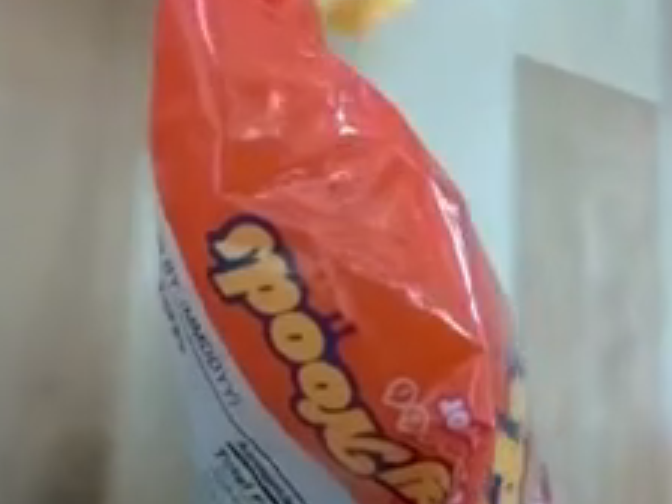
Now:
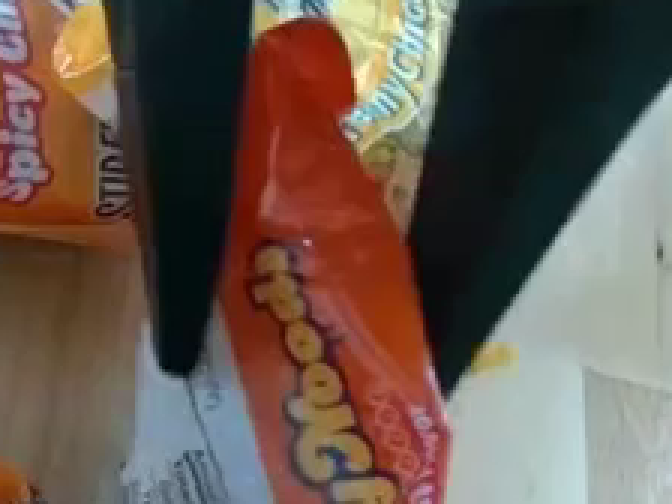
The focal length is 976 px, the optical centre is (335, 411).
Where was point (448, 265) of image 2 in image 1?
moved
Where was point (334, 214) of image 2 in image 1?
moved
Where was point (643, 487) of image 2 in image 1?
[582, 195]
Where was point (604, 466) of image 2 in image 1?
[537, 169]
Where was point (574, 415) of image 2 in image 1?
[503, 109]
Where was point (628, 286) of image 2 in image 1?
out of view
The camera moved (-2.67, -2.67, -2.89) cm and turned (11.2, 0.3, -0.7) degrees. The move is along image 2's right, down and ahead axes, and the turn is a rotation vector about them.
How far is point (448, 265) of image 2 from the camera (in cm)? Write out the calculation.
Match in image 1: it moved, so can't triangulate
Depth by eye: about 12.2 cm
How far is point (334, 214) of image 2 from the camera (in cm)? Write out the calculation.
Match in image 1: it moved, so can't triangulate
Depth by eye: about 11.6 cm
